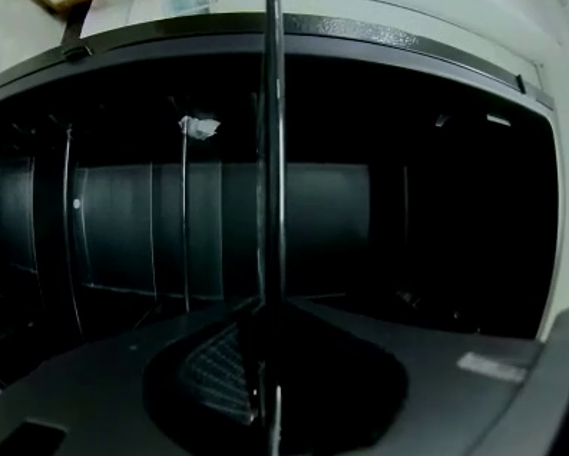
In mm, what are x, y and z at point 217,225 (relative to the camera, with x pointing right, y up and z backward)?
(-131, 2, -410)

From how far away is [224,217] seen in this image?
41.0 cm

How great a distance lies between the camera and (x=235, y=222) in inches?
16.30

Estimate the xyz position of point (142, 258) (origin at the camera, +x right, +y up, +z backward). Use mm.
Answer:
(-294, -74, -401)

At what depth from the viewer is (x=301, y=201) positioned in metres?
0.43

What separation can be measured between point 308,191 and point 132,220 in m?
0.37

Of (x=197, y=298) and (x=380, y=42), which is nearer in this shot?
(x=380, y=42)

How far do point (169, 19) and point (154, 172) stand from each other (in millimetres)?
346

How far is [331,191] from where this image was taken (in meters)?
0.44

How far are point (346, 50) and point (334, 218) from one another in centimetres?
35.3

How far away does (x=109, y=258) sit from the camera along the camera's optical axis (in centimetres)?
39.3

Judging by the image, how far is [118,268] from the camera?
39.8cm

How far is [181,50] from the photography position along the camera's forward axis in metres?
0.10

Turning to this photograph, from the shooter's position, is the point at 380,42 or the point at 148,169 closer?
the point at 380,42

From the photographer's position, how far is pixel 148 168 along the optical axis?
37.6cm

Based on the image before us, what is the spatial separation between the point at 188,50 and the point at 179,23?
0.080 feet

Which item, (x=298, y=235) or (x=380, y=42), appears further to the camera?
(x=298, y=235)

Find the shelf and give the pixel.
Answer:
(271, 144)
